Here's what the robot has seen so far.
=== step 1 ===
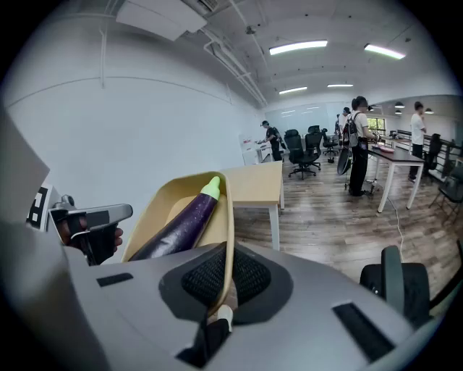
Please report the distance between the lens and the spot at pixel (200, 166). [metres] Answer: 1.40
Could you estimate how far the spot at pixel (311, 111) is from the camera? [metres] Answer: 3.66
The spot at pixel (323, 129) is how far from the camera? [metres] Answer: 3.05
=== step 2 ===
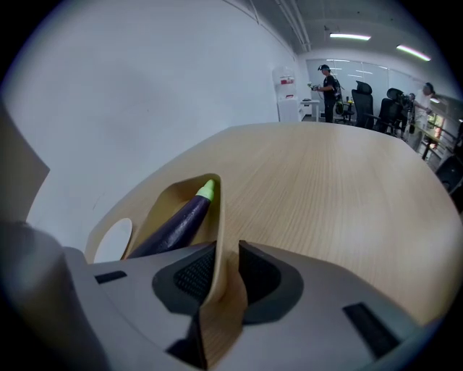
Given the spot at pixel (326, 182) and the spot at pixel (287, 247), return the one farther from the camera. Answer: spot at pixel (326, 182)
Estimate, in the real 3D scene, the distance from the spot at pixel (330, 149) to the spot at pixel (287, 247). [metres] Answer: 0.26
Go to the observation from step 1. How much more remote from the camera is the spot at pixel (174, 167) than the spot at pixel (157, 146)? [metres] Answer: 0.16
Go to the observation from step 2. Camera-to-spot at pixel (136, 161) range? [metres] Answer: 0.37
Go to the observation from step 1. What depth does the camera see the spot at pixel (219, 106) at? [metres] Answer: 1.86
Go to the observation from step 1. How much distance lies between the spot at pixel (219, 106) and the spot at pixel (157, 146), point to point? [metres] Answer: 1.57
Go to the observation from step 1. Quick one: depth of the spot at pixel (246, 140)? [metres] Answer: 2.48
